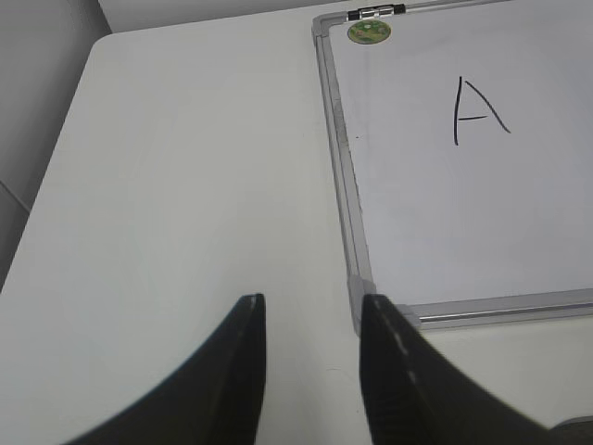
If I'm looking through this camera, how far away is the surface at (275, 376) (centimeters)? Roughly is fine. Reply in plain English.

The surface at (275, 376) sits about 34 cm away.

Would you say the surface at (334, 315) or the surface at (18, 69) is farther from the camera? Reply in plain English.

It's the surface at (18, 69).

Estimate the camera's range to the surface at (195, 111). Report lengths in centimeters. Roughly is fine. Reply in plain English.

The depth is 54 cm.

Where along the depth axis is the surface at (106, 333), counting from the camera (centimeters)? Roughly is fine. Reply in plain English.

It's roughly 38 cm from the lens.

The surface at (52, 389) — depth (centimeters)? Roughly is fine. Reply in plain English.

Its depth is about 35 cm.

